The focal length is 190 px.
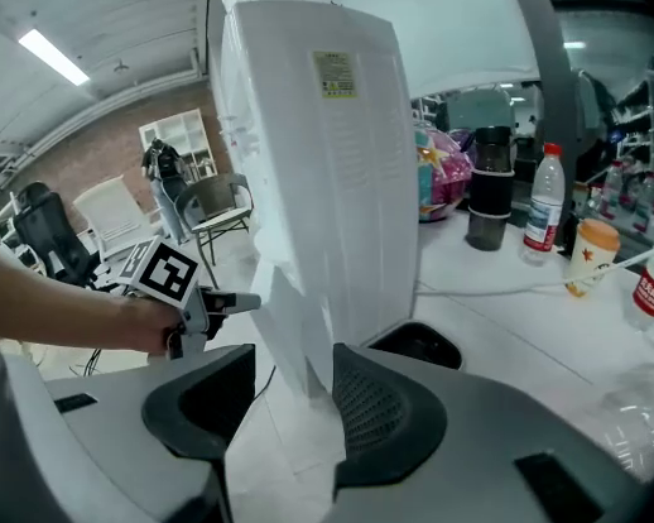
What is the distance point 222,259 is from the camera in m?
1.47

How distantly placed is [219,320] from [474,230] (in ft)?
1.71

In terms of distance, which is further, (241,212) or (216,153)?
(216,153)

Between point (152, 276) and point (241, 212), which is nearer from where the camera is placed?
point (152, 276)

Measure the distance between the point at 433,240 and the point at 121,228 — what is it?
1.75 m

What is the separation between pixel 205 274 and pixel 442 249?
1.51 metres

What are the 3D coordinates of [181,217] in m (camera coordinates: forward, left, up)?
(0.959, 0.895, 0.264)

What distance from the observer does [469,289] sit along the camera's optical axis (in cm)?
31.7

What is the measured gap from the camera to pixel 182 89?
76.86 inches

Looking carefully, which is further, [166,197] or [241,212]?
[166,197]

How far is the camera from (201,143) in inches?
93.31

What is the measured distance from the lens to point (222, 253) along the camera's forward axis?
158.8cm

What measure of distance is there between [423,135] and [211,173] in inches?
129.68

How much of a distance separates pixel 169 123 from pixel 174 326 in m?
3.66

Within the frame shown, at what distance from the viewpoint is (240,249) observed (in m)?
1.60

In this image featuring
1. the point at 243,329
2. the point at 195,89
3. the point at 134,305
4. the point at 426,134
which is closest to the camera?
the point at 134,305

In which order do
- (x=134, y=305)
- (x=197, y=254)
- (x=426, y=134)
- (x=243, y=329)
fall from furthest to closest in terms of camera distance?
(x=197, y=254)
(x=243, y=329)
(x=426, y=134)
(x=134, y=305)

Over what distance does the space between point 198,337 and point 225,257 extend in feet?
4.96

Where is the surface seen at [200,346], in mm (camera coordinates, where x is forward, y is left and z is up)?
(202, 158, -112)

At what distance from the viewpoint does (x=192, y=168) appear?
7.996 ft

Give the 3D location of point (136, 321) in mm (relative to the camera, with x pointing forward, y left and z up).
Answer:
(143, 201, -70)

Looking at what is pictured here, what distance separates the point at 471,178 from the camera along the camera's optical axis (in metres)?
0.36

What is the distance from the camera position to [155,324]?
158mm
